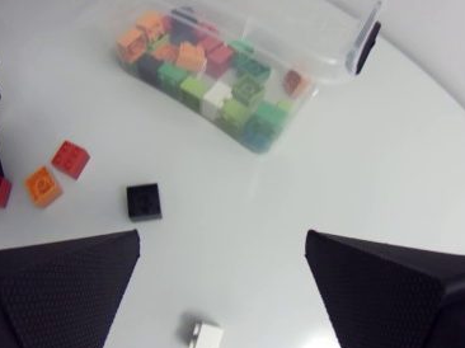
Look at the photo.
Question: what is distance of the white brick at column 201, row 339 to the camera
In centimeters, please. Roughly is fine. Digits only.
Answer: 21

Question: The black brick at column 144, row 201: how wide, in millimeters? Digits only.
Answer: 32

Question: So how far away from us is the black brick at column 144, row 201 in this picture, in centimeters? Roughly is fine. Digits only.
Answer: 27

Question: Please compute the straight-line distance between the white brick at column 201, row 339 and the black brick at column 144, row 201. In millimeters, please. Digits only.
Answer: 140

